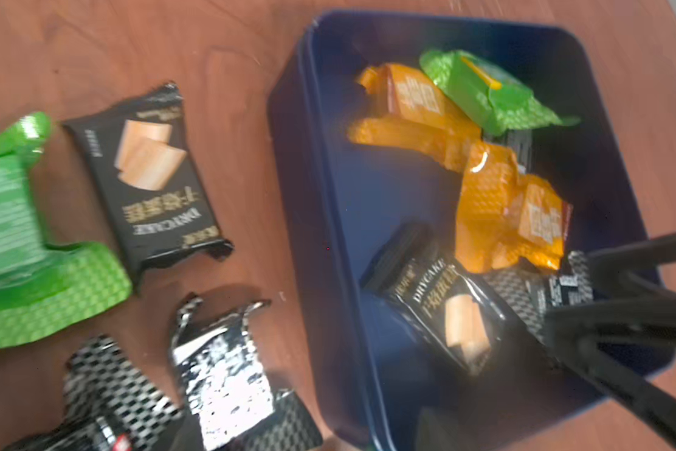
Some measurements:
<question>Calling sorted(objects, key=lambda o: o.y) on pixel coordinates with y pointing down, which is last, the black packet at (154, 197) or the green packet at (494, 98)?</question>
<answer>The black packet</answer>
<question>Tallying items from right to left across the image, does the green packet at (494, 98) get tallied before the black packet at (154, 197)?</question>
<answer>Yes</answer>
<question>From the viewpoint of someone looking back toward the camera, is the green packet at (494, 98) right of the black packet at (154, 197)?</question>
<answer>No</answer>
